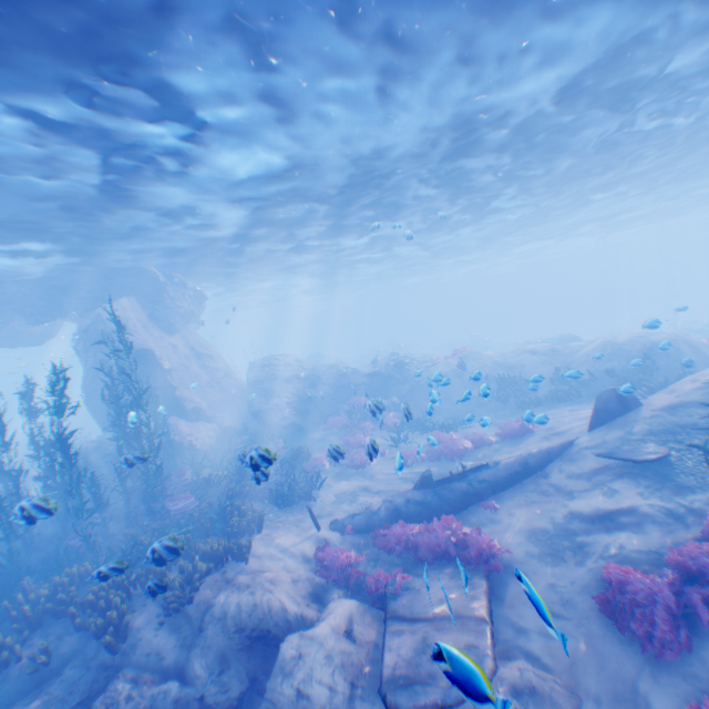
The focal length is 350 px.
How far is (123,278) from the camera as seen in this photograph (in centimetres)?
2220

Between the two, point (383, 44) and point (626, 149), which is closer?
point (383, 44)

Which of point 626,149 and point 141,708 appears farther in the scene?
point 626,149

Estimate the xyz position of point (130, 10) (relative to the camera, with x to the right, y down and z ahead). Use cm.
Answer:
(-416, -638, 658)

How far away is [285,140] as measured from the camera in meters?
11.7

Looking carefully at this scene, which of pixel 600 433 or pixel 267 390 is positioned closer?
pixel 600 433

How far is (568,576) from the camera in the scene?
7.34 meters

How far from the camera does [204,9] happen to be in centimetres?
682

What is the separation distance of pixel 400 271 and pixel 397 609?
143ft

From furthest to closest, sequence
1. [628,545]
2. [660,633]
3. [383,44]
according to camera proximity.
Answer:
[383,44] → [628,545] → [660,633]

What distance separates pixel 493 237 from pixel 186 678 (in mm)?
37995

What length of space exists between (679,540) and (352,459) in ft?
38.2

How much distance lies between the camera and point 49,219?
14094 millimetres

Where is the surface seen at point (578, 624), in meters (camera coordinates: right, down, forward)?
(4.15, 4.99, 6.56)

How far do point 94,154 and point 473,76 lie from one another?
11412 millimetres

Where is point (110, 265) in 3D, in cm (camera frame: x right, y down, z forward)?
(-1463, -534, 2123)

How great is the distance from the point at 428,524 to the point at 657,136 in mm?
21540

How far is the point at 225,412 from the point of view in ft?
77.2

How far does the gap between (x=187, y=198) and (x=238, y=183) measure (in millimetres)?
2340

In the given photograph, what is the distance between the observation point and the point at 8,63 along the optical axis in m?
7.17

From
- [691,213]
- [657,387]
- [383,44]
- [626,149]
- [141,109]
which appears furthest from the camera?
[691,213]

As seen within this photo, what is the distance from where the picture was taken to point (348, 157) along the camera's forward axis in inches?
539

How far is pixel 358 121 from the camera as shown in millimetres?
11430
